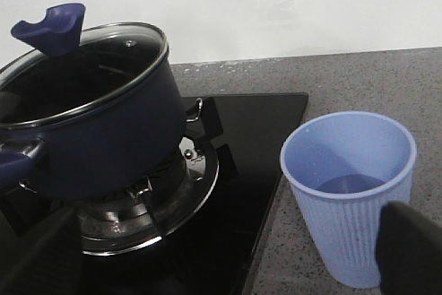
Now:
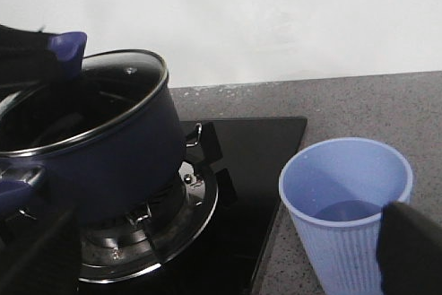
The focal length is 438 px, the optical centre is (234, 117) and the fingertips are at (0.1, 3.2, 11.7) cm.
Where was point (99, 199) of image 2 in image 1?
[100, 172]
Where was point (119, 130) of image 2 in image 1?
[118, 103]
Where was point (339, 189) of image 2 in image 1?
[342, 162]
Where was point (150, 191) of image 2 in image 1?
[150, 165]
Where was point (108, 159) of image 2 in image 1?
[107, 132]
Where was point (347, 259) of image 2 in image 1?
[348, 231]
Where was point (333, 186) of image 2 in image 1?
[335, 160]
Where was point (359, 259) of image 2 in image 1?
[361, 231]
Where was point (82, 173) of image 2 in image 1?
[81, 146]
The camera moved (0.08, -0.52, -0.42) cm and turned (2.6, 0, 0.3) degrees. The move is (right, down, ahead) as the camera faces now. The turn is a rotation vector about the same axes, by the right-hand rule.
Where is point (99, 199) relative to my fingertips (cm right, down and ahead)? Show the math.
In image 1: (100, 172)
Lens distortion: small
With the camera's turn undone = (100, 172) rotated by (-2.6, 0, -0.3) degrees = (99, 193)
Parallax in y = 193 - 199 = -6 px, too small to triangulate
Estimated depth ≈ 34.7 cm
Right of the camera = (x - centre x) * depth / focal length = (99 - 234) * 34.7 / 438 = -10.7 cm
Down from the camera = (y - centre y) * depth / focal length = (199 - 117) * 34.7 / 438 = 6.5 cm
Offset = (right, down, depth) - fingertips = (-10.7, 6.5, 34.7) - (0.1, 3.2, 11.7) = (-10.8, 3.3, 23.0) cm
Would the fingertips close on that exact spot? no
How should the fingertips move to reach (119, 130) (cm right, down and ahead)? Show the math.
In image 1: (118, 103)
Lens distortion: small
With the camera's turn undone = (118, 103) rotated by (-2.6, 0, -0.3) degrees = (118, 123)
Parallax in y = 123 - 130 = -7 px, too small to triangulate
Estimated depth ≈ 33.2 cm
Right of the camera = (x - centre x) * depth / focal length = (119 - 234) * 33.2 / 438 = -8.7 cm
Down from the camera = (y - centre y) * depth / focal length = (130 - 117) * 33.2 / 438 = 1.0 cm
Offset = (right, down, depth) - fingertips = (-8.7, 1.0, 33.2) - (0.1, 3.2, 11.7) = (-8.8, -2.2, 21.5) cm
Would the fingertips close on that exact spot? no
